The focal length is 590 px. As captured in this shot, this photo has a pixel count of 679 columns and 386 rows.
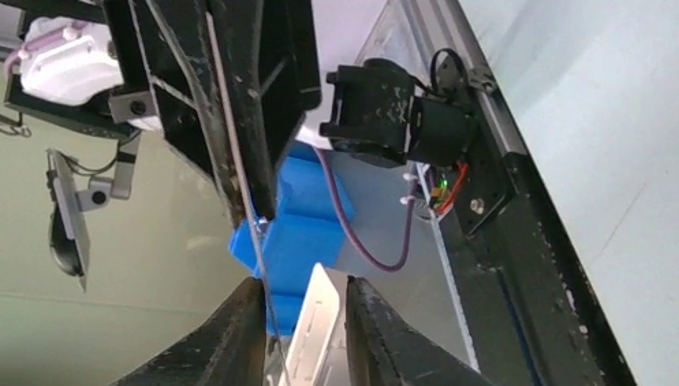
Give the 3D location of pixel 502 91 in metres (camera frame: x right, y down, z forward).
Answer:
(0.152, -0.095, 0.565)

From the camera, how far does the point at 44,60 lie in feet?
1.44

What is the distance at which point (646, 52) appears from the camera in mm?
422

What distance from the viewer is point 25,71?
0.46 metres

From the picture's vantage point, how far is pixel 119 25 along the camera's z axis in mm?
209

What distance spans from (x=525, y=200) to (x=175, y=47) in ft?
1.31

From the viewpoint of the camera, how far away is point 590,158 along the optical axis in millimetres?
450

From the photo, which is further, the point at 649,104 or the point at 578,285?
the point at 578,285

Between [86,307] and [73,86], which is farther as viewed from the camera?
[86,307]

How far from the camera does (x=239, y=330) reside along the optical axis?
0.10 metres

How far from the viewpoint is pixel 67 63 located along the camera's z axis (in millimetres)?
419

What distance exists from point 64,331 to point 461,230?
137.9cm

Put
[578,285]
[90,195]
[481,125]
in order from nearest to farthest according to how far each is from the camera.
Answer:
[578,285]
[481,125]
[90,195]

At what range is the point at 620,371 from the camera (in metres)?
0.40

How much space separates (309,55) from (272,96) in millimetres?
20

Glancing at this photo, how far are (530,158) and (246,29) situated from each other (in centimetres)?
41.2

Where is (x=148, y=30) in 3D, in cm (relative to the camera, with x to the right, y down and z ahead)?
(-6.4, -5.4, 19.5)

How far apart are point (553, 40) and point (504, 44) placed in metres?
0.07

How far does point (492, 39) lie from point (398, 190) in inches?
8.20

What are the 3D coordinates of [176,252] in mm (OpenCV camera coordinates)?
(-435, 159, 1542)

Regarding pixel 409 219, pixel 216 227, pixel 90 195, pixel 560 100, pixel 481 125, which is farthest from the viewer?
pixel 216 227

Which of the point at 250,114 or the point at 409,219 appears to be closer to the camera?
the point at 250,114

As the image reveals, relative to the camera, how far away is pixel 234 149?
0.15 metres
